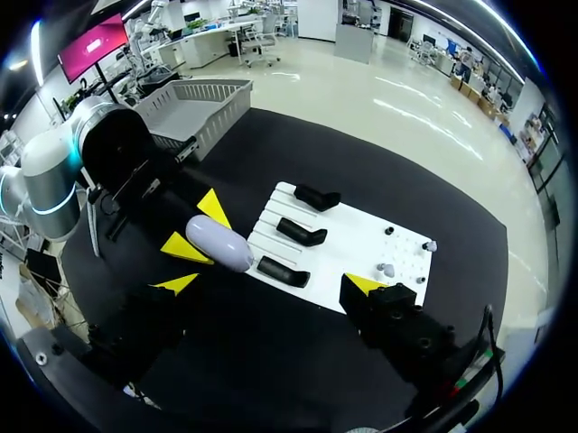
- How far into the scene is the spot at (245, 105), counting from the camera? Roughly is fine. Answer in a sentence.
- The estimated depth of the spot at (245, 105) from the camera is 42 cm.
- Depth reading at the spot at (210, 181)? Roughly is fine. Answer in a sentence.
- The image puts the spot at (210, 181) at a depth of 34 cm.
- What's the distance to the spot at (260, 115) from the camera position? Roughly is fine. Answer in a sentence.
- The depth at the spot at (260, 115) is 42 cm.
